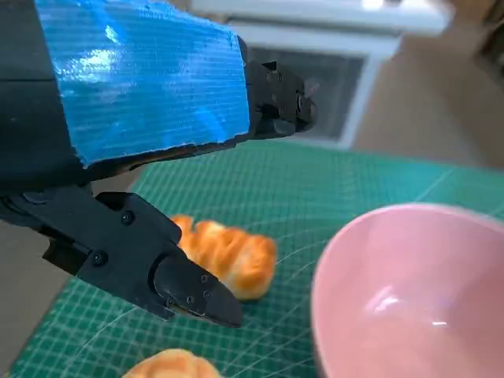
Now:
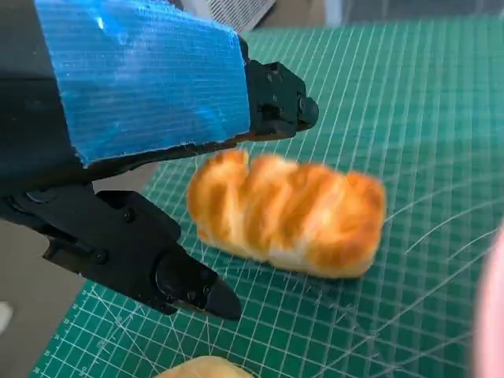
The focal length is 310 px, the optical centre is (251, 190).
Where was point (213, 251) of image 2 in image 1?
hidden
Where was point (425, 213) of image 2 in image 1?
[295, 260]
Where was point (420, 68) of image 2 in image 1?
[295, 172]
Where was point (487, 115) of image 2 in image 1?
[328, 205]
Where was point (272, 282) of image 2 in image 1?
hidden
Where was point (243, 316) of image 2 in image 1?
[187, 328]
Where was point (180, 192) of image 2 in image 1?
hidden
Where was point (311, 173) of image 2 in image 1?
[235, 234]
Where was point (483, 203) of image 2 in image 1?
hidden
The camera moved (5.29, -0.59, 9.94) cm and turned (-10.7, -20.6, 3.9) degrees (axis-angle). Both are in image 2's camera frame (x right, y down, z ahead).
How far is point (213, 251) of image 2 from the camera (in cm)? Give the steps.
Match in image 1: hidden, so can't triangulate
Depth ≈ 19.9 cm
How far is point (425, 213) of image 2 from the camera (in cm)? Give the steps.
Match in image 1: (295, 260)
Lens distortion: small
With the camera's turn undone = (295, 260) rotated by (10.7, 20.6, -3.9) degrees = (421, 198)
Shift in y = 198 − 213 = -15 px
Pixels from centre = 198 − 190 = 8 px
Depth = (focal length × move down − pixels from centre × move ahead) ÷ shift = (310 × (-0.59) − 8 × 9.94) ÷ (-15) = (-182.9 − 79.52) ÷ (-15) = -262.42 ÷ (-15) = 17.5 cm
